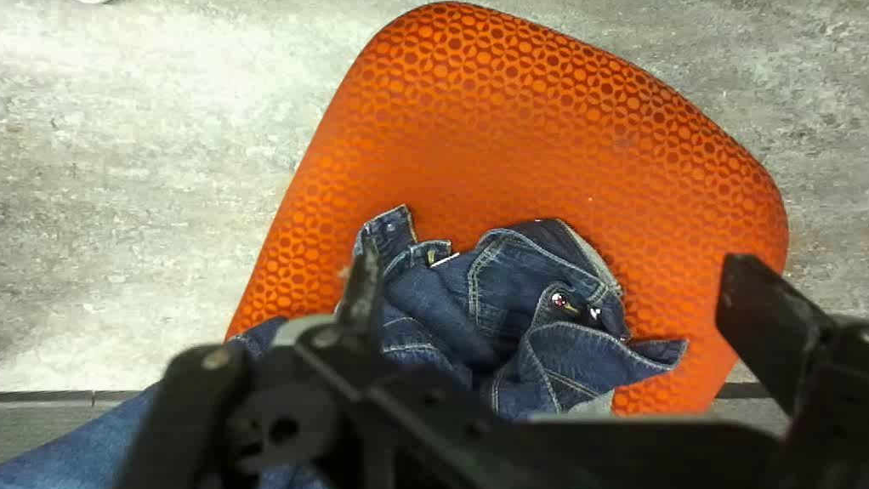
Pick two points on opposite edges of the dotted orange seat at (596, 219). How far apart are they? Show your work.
Actual size: about 50.7 cm
Edge pixels: (302, 160), (785, 257)
Size in the image = sqrt((785 - 302)^2 + (257 - 160)^2) = 493 px
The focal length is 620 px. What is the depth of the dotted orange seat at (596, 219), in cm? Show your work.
Distance = focal length * actual size / size in the image = 620 * 50.7 / 493 = 63.8 cm
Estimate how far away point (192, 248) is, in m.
1.26
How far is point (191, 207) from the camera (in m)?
1.24
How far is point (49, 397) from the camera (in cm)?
132.9
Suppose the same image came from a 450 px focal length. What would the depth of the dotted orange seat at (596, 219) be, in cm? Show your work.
Distance = focal length * actual size / size in the image = 450 * 50.7 / 493 = 46.3 cm
